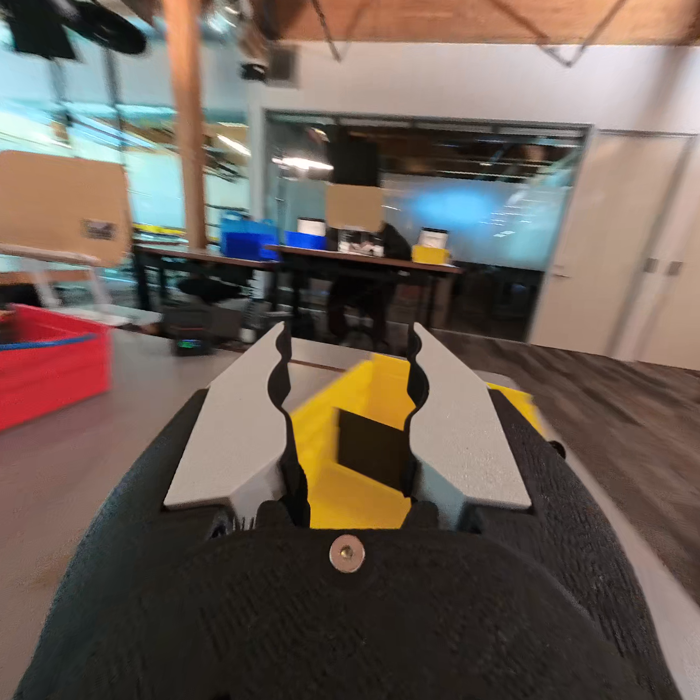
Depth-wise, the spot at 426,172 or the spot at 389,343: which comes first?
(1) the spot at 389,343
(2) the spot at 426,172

(1) the spot at 389,343

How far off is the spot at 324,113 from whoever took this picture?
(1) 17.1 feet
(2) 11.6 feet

(2) 11.6 feet

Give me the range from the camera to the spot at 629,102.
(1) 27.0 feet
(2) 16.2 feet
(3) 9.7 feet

(3) 9.7 feet

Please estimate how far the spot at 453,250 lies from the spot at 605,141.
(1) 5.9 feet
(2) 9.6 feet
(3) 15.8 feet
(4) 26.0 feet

(1) 5.9 feet

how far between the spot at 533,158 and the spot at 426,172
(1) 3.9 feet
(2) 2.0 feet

(1) 3.9 feet

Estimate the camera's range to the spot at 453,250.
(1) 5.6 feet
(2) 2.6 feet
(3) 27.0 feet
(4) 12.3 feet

(4) 12.3 feet

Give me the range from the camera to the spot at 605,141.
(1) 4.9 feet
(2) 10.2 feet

(2) 10.2 feet

